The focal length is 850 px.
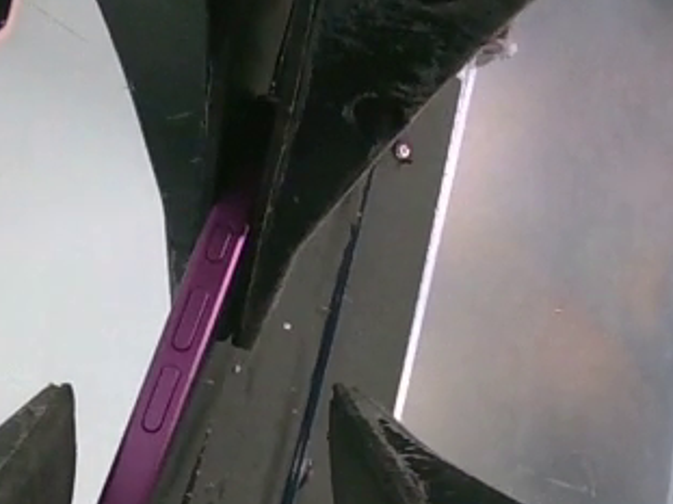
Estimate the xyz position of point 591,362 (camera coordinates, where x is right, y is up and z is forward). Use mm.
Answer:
(177, -78, 625)

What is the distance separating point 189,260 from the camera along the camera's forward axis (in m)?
0.146

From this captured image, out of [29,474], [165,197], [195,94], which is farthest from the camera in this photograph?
[165,197]

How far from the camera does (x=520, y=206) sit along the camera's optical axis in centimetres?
57.9

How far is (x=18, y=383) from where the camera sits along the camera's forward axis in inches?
12.53

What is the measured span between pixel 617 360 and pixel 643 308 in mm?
59

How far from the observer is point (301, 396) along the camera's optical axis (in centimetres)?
42.0

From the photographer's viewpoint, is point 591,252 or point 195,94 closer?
point 195,94

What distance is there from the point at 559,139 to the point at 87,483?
1.379 ft

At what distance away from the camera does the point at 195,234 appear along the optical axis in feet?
0.508

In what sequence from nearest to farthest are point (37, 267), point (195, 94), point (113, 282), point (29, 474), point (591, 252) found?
point (29, 474) < point (195, 94) < point (37, 267) < point (113, 282) < point (591, 252)

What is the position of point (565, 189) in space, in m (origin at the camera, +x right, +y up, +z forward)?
(0.156, 0.044, 0.621)

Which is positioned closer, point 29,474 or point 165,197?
point 29,474

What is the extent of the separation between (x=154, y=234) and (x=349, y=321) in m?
0.124

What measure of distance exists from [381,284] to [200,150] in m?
0.336

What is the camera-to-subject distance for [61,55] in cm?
34.8

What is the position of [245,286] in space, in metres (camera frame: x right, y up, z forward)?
(-0.018, -0.006, 0.161)

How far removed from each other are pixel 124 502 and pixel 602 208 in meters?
0.578

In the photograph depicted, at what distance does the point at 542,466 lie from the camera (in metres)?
0.565

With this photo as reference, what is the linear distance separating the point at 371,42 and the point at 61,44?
270mm

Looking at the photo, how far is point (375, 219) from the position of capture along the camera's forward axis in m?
0.471

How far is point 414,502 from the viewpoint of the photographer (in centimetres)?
9.2
